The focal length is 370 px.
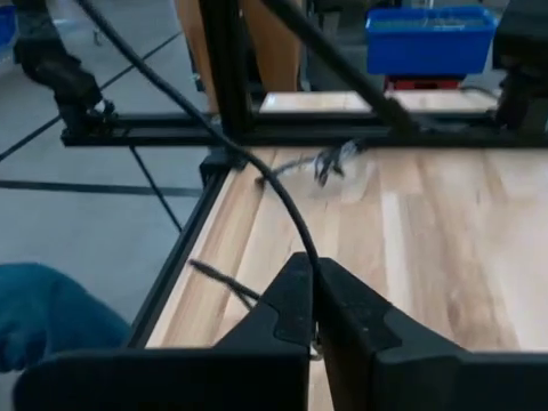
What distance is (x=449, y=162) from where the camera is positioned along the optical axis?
437 millimetres

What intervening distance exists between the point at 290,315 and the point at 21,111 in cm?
336.4

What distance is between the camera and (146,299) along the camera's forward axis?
1.045ft

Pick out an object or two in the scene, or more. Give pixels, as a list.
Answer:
- strand (313,259)
- cord (304,232)

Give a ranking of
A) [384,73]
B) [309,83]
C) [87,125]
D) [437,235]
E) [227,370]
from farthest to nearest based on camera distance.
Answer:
[309,83]
[384,73]
[87,125]
[437,235]
[227,370]

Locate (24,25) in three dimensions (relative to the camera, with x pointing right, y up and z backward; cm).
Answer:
(-31.0, 22.4, -46.0)

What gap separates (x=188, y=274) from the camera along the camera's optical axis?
13.29 inches

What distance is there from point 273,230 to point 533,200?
267mm

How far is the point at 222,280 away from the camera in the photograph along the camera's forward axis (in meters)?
0.327

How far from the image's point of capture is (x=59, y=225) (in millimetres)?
1635

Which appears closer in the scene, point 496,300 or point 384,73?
point 496,300

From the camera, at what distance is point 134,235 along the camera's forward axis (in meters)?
1.534

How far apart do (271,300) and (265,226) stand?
11.95 inches

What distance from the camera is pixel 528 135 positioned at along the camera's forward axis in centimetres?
43.6

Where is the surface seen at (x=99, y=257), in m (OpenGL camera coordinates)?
(-0.685, -0.205, -1.456)

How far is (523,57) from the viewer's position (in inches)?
15.27

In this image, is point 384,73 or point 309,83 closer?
point 384,73

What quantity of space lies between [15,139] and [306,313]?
2880mm
